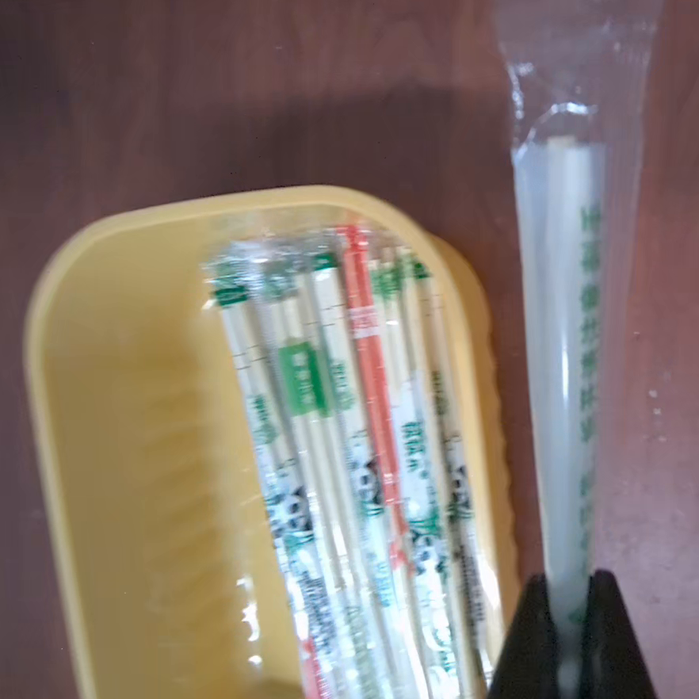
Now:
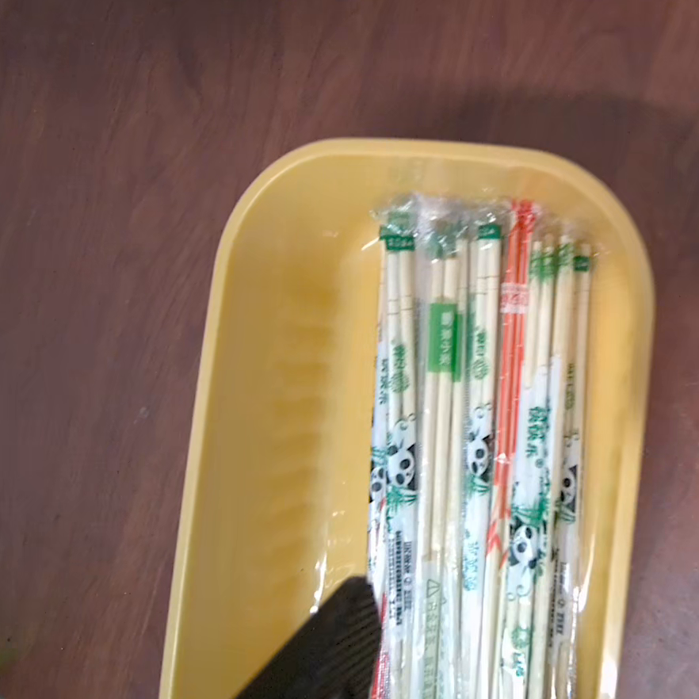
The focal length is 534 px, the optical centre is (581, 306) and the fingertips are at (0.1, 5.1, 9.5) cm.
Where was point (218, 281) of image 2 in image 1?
[41, 388]
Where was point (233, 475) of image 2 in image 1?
[123, 564]
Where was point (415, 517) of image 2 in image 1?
[318, 554]
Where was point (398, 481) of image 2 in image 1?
[292, 526]
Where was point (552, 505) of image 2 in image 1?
[445, 510]
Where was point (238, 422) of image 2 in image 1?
[113, 514]
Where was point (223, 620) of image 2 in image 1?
[151, 696]
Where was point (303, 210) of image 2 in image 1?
[118, 288]
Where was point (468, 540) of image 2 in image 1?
[375, 562]
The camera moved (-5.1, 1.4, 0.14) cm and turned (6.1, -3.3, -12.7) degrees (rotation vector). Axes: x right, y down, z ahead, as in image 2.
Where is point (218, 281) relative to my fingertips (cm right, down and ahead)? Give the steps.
In image 1: (41, 388)
Lens distortion: small
Corrected for the turn = (41, 388) rotated by (-6.1, 3.3, 12.7) degrees = (84, 327)
Disparity in x = 84 - 218 = -134 px
Pixels from centre = 84 - 581 = -497 px
Depth = (focal length * move right - pixels from centre * move ahead) / disparity = (534 * (-5.1) - (-497) * 0.14) / (-134) = (-2723.4 - (-69.58)) / (-134) = -2653.82 / (-134) = 19.8 cm
Right of the camera = (x - centre x) * depth / focal length = (218 - 581) * 19.8 / 534 = -13.5 cm
Down from the camera = (y - centre y) * depth / focal length = (281 - 306) * 19.8 / 534 = -0.9 cm
Offset = (right, down, depth) - fingertips = (-13.5, -0.9, 19.8) - (0.1, 5.1, 9.5) = (-13.6, -6.0, 10.3) cm
Is that point where the fingertips would close? no
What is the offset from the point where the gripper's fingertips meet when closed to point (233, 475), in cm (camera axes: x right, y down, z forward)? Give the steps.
In image 1: (123, 564)
Lens distortion: small
Corrected for the turn = (123, 564) rotated by (-6.1, 3.3, 12.7) degrees = (104, 516)
Disparity in x = 104 - 233 = -129 px
Pixels from centre = 104 - 581 = -477 px
Depth = (focal length * move right - pixels from centre * move ahead) / disparity = (534 * (-5.1) - (-477) * 0.14) / (-129) = (-2723.4 - (-66.78)) / (-129) = -2656.62 / (-129) = 20.6 cm
Right of the camera: about -13.5 cm
Down from the camera: about 6.0 cm
Offset = (right, down, depth) - fingertips = (-13.5, 6.0, 20.6) - (0.1, 5.1, 9.5) = (-13.6, 0.9, 11.1) cm
Is that point where the fingertips would close? no
